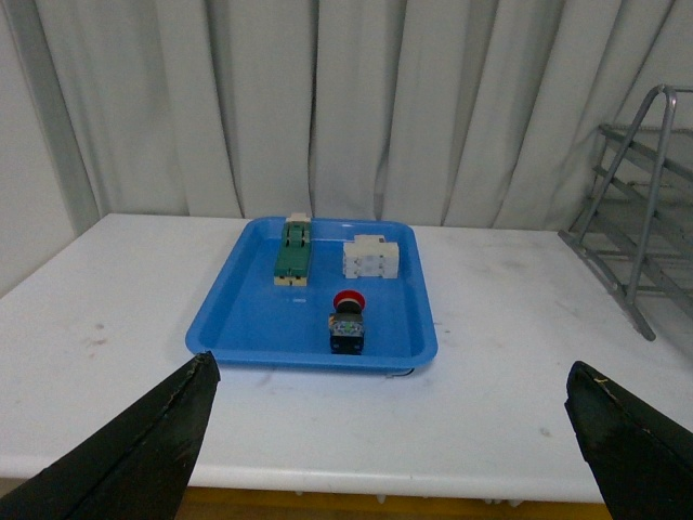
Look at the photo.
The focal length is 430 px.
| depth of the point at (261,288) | 58.1 cm |
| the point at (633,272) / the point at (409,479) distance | 39.8 cm |
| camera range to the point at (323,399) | 42.3 cm |
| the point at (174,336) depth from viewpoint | 49.4 cm |
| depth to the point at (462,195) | 70.7 cm |
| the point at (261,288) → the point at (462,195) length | 36.1 cm |
